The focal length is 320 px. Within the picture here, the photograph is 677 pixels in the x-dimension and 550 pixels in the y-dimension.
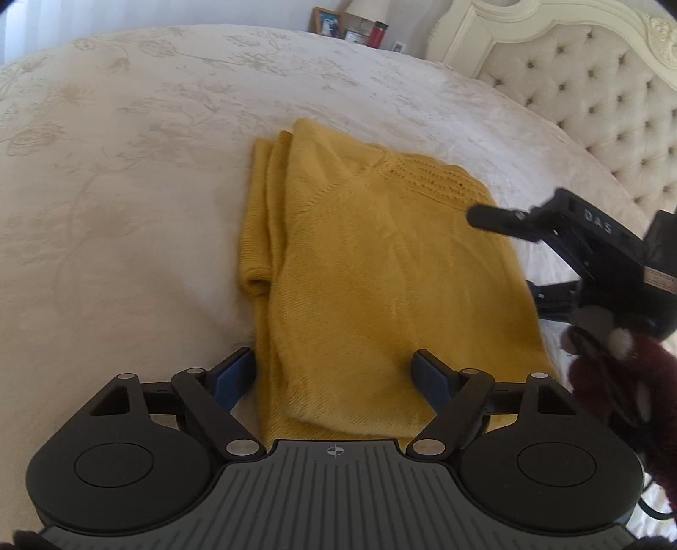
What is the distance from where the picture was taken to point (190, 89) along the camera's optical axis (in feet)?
0.880

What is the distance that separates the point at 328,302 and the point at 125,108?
26.3cm

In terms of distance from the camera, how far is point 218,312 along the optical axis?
134mm

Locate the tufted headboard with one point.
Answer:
(593,105)

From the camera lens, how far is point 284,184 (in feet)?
0.580

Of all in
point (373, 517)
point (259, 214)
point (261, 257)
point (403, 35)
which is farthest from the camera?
point (403, 35)

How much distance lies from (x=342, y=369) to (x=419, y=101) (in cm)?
56.2

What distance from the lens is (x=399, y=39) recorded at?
1191 mm

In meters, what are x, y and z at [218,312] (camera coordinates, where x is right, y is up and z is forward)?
(-0.052, -0.013, 0.134)

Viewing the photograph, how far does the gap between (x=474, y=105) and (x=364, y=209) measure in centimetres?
81.0

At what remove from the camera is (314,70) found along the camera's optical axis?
1.365ft

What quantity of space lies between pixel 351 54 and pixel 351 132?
1.347 ft

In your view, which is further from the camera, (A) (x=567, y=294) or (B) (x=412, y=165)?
(B) (x=412, y=165)

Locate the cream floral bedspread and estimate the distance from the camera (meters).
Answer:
(140,178), 0.168 meters

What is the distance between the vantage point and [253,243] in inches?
6.27

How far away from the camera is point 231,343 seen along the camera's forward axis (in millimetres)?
127

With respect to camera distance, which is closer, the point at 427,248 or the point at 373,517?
the point at 373,517

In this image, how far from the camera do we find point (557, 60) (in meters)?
0.760

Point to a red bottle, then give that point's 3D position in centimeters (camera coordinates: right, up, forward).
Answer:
[378,33], at (18.4, 104.7, 100.4)

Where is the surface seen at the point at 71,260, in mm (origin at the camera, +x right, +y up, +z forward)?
(-131, 11, 116)
